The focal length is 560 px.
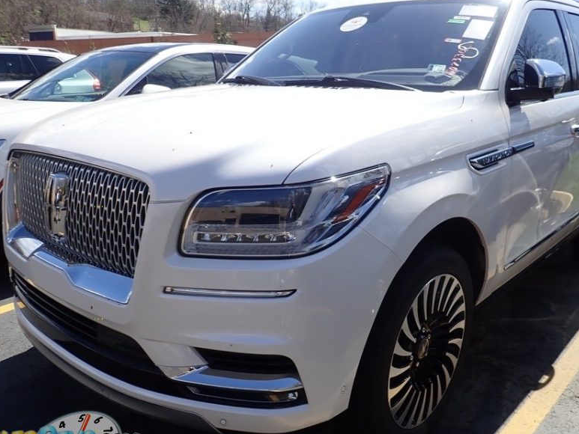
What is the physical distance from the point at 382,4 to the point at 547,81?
49.8 inches

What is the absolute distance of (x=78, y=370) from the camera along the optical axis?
2.20 meters

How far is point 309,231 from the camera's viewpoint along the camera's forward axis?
179cm

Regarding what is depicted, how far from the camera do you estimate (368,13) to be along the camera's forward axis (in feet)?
11.5

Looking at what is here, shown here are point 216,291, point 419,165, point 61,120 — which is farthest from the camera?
point 61,120

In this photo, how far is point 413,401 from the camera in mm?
2338

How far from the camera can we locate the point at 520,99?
281cm

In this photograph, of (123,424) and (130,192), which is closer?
(130,192)

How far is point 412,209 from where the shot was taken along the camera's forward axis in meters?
2.02

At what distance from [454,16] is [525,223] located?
3.96 ft

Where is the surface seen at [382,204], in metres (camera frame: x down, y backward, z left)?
(-0.04, -1.93, -0.32)

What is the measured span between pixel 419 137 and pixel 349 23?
1604 millimetres

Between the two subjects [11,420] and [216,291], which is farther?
[11,420]

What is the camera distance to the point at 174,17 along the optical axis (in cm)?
5747

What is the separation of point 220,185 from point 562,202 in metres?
2.48

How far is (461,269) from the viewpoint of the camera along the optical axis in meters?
2.40

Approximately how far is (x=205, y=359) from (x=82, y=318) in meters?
0.60

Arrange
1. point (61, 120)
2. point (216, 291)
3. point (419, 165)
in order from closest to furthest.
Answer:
1. point (216, 291)
2. point (419, 165)
3. point (61, 120)

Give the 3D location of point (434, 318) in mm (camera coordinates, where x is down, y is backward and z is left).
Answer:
(418, -2304, -596)

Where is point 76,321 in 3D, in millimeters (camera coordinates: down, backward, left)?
(407, -2219, 829)

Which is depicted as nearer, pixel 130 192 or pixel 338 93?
pixel 130 192

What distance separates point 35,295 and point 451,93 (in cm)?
207

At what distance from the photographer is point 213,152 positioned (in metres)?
1.92
